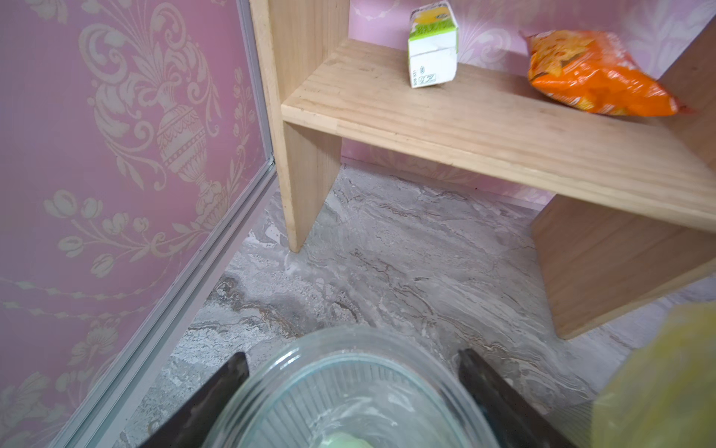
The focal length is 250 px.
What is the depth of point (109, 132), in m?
0.25
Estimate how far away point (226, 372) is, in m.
0.08
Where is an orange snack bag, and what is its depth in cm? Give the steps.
Pixel: (585, 72)
Opposite edges: (603, 113), (606, 32)
Apparent size = sqrt((606 - 603)^2 + (113 - 32)^2) = 81 px
True size: about 8.3 cm
Distance = focal length * true size / apparent size = 250 * 8.3 / 81 = 25.6 cm
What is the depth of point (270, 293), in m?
0.33
